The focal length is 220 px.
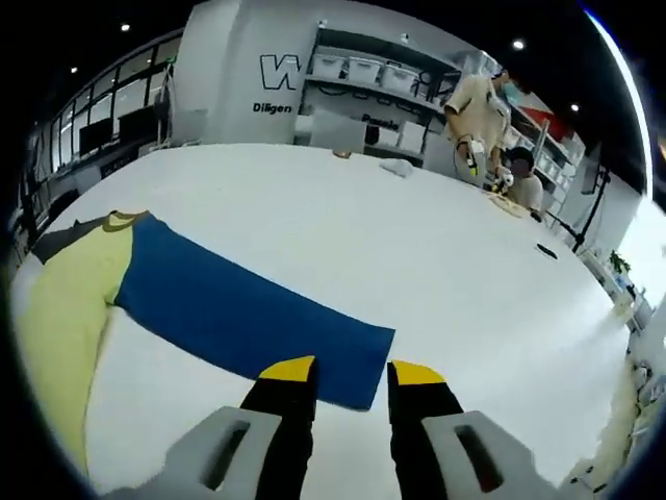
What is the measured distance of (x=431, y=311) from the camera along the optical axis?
0.796 ft

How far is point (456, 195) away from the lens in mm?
734

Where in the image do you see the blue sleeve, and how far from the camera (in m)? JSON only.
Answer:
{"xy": [239, 314], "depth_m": 0.190}

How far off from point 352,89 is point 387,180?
2.08 m

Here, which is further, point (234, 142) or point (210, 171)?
point (234, 142)

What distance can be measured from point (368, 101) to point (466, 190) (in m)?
1.90

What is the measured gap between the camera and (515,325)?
0.24 m

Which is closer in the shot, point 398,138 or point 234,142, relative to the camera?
point 398,138

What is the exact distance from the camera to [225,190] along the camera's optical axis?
403mm

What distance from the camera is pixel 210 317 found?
0.18 metres

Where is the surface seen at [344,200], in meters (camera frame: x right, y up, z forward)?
(-0.003, 0.127, 0.449)

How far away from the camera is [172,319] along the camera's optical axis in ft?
0.53

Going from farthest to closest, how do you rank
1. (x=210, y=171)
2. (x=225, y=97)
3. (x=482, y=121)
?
(x=225, y=97), (x=482, y=121), (x=210, y=171)

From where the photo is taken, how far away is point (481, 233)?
1.588 ft

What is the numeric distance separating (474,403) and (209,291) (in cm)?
29.2

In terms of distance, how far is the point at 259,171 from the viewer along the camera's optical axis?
52.2cm

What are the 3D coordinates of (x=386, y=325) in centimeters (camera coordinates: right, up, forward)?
(4.1, -6.6, 21.7)

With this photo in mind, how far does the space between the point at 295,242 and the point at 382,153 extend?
2140 millimetres
